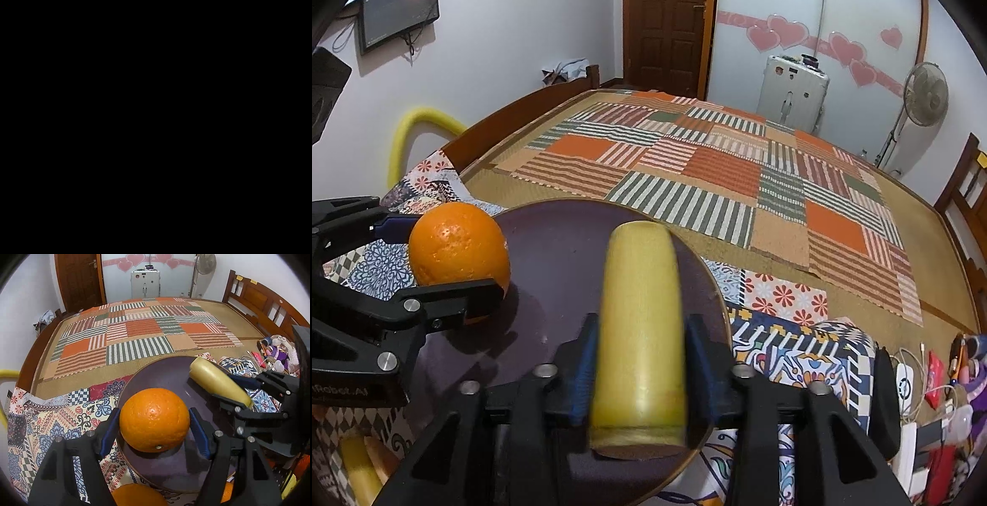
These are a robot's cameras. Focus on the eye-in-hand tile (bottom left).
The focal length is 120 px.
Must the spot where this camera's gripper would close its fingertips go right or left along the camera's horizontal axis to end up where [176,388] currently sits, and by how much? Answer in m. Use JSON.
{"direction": "right", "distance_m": 0.030}

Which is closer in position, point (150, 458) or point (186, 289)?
point (150, 458)

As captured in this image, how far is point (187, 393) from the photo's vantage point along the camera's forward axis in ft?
0.546

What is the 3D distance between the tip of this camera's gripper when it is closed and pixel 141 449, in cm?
5.0

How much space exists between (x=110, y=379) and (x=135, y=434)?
14.27 inches

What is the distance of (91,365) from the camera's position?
0.448 m

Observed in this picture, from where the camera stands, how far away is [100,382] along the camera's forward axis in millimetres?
405

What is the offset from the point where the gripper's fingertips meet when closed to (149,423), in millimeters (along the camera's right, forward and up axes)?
(-5, -48, 3)

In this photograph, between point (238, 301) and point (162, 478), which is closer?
point (162, 478)

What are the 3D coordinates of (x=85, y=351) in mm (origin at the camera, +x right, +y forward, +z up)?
(-337, 497, 133)

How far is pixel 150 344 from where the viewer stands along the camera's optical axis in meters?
0.522

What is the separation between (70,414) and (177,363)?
19.4 cm

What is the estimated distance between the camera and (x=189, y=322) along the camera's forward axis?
668mm

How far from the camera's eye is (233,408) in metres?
0.112

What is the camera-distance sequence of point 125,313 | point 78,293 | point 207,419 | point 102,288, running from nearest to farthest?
point 207,419 → point 125,313 → point 102,288 → point 78,293

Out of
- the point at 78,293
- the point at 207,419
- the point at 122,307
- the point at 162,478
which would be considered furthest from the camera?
the point at 78,293

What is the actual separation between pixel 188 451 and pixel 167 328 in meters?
0.610

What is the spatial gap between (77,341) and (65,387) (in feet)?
1.002

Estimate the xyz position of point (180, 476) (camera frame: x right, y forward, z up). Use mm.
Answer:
(28, 97, -109)

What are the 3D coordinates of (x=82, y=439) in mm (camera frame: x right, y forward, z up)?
(-49, 61, -40)

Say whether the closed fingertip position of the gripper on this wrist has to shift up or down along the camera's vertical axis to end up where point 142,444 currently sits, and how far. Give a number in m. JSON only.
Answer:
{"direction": "down", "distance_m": 0.018}

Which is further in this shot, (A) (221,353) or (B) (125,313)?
(B) (125,313)

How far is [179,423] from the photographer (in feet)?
0.283

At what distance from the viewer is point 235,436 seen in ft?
0.273

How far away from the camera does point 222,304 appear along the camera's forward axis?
3.621ft

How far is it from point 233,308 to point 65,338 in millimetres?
1724

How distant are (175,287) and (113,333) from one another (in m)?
1.673
